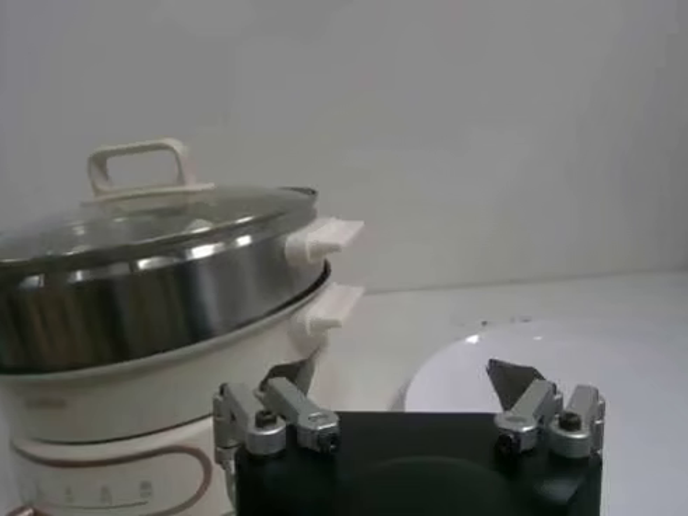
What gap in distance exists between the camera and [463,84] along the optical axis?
0.682 metres

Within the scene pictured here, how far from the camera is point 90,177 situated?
40.9 centimetres

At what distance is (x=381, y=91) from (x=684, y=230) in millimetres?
522

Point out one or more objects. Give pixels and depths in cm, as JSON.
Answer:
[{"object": "steamer", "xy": [138, 303], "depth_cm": 29.3}, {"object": "plate", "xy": [684, 393], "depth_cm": 40.0}]

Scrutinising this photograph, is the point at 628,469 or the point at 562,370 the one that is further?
the point at 562,370

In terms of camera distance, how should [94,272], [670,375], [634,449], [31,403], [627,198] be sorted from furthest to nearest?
[627,198]
[670,375]
[634,449]
[31,403]
[94,272]

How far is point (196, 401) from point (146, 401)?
31 millimetres

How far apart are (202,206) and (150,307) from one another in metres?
0.098

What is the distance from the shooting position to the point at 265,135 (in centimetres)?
76.6

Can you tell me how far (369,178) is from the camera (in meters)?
0.750

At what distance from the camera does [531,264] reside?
2.419 ft

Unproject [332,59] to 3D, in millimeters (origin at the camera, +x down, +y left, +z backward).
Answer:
(-306, 16, -711)

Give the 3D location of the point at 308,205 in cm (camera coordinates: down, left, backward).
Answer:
(-4.4, 2.9, -39.3)

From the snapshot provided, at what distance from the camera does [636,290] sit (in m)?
0.641

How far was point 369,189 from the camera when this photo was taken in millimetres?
755

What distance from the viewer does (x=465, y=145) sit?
27.75 inches

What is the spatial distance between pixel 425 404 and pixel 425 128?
0.445m

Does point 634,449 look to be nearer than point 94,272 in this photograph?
No
